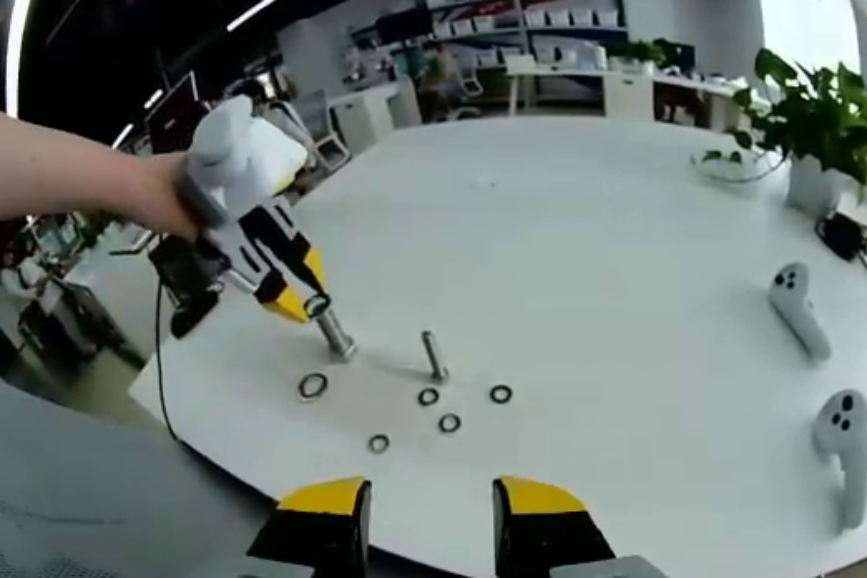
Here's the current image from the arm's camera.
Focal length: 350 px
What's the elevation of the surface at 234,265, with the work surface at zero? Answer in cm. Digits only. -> 16
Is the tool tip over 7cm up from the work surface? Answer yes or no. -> yes
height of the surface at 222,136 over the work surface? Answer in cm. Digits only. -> 25
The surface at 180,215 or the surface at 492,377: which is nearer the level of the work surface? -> surface at 492,377
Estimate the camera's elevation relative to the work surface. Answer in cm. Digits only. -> 26
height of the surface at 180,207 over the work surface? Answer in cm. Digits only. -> 22
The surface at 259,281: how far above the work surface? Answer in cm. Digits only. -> 14
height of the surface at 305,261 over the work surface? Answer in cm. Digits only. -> 12
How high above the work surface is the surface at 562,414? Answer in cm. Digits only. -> 0
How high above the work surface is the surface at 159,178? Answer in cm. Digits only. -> 25
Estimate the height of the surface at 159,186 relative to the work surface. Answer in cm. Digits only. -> 24
